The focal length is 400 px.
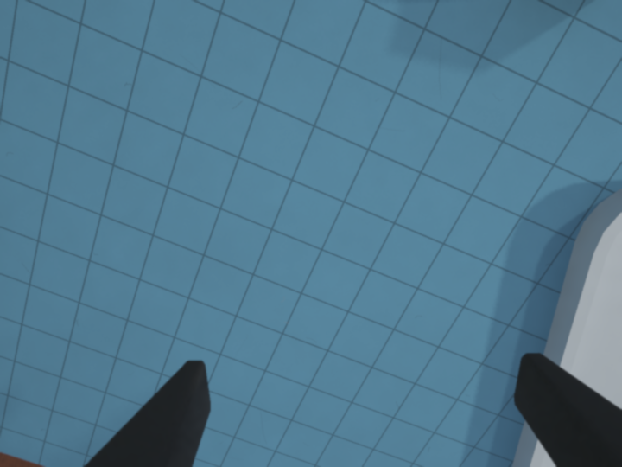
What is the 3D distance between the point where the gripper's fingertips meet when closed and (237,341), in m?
0.118

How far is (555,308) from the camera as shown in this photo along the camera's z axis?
184 millimetres

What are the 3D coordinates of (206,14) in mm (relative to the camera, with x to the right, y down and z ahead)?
(-38, -80, 148)

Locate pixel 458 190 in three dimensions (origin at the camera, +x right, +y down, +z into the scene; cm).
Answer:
(6.1, -1.8, 16.7)

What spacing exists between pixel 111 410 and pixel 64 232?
100 millimetres

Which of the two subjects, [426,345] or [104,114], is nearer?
[104,114]

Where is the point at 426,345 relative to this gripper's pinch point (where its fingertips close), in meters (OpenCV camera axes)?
(0.044, 0.021, 0.104)

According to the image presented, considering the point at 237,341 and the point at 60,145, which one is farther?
the point at 237,341

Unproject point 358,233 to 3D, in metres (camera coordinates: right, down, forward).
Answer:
(0.020, 0.000, 0.175)

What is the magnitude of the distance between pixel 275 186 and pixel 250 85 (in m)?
0.041

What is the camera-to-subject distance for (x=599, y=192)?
16.5 centimetres

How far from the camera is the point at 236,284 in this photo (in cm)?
18.5

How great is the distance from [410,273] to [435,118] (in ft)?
0.220

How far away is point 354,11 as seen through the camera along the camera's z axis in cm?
14.6

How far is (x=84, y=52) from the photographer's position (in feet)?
0.504

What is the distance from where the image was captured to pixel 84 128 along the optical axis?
0.163 meters

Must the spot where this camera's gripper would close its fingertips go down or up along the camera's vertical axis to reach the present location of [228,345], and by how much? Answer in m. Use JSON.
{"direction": "down", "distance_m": 0.022}

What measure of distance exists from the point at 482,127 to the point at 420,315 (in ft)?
0.283

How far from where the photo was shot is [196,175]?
0.168 m

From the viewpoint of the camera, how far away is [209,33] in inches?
5.91

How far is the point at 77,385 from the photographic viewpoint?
0.208m

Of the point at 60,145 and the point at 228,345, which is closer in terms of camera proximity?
the point at 60,145

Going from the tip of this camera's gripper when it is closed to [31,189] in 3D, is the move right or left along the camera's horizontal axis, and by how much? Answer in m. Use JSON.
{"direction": "left", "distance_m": 0.131}

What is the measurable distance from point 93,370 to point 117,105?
0.132 m

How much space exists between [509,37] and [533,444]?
0.607ft
